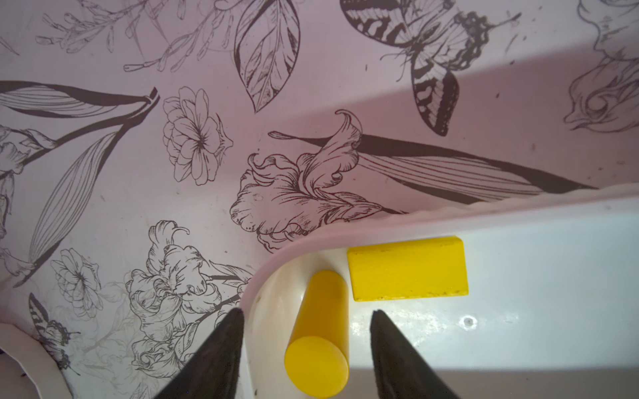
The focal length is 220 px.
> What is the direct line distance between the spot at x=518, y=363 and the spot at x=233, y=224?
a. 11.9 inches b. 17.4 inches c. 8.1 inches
c
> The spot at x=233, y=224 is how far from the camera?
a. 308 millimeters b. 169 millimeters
b
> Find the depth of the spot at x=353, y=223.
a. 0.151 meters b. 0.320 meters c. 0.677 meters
a
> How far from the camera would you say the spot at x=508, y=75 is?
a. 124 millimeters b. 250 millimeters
a
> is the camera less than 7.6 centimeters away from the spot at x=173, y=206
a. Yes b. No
b
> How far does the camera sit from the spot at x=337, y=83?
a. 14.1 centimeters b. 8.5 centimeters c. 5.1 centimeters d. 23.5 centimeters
a
